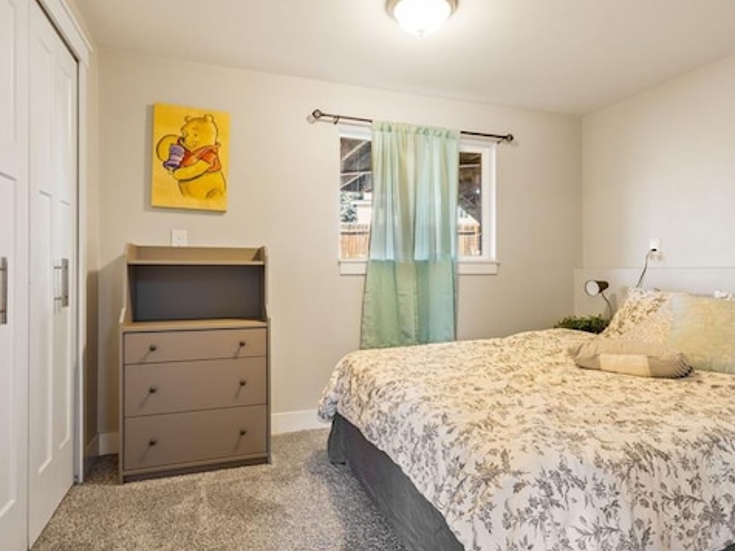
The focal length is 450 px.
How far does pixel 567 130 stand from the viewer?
3761 mm

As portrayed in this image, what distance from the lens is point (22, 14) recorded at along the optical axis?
165 cm

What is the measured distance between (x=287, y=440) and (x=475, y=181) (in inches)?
94.2

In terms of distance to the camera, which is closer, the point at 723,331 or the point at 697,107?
the point at 723,331

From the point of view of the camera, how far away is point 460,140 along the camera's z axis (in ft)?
11.3

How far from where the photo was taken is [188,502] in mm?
2081

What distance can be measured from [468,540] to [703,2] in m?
2.60

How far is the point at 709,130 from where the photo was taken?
2746 mm

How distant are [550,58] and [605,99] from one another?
3.16ft

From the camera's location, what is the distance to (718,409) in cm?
145

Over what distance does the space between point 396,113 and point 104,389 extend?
103 inches

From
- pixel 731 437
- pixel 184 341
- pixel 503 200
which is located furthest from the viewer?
pixel 503 200

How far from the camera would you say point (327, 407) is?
7.87 ft

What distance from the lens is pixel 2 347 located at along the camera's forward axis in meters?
1.49

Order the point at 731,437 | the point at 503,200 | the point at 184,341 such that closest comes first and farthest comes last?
the point at 731,437, the point at 184,341, the point at 503,200

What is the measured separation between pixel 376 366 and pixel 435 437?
753mm

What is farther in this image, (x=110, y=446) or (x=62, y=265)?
(x=110, y=446)

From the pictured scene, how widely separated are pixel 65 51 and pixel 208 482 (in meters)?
2.18

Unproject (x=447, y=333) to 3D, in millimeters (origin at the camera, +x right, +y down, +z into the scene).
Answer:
(602, 431, 3333)

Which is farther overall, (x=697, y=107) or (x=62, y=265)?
(x=697, y=107)

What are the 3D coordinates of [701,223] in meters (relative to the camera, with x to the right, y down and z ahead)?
(2.13, -0.33, 2.82)

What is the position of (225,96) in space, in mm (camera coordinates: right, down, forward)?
(-906, -1142, 2886)

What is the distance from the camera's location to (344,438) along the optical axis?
2393mm
